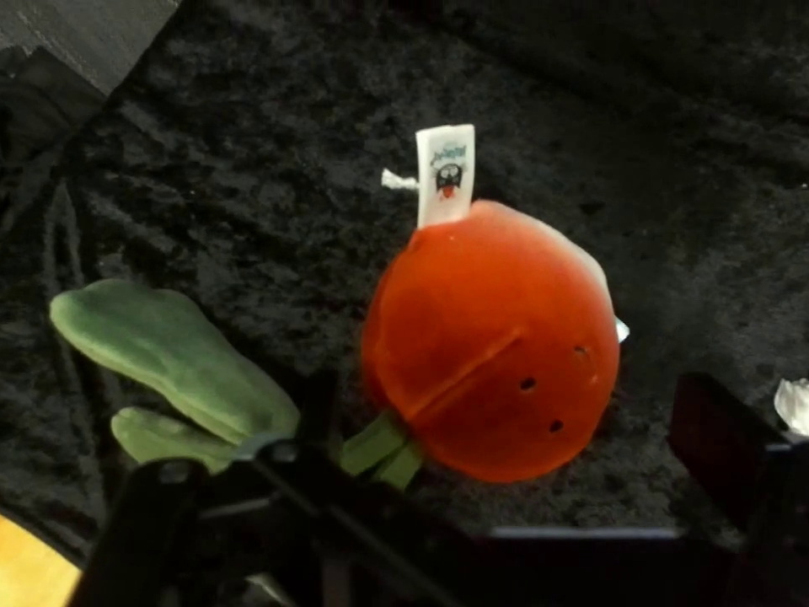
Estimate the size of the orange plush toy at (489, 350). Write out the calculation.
Actual size ≈ 7.0 cm
Edges: (440, 462), (545, 224)
Apparent size = sqrt((545 - 440)^2 + (462 - 224)^2) = 260 px
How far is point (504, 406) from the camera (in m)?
0.151
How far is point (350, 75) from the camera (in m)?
0.209
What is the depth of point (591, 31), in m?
0.199
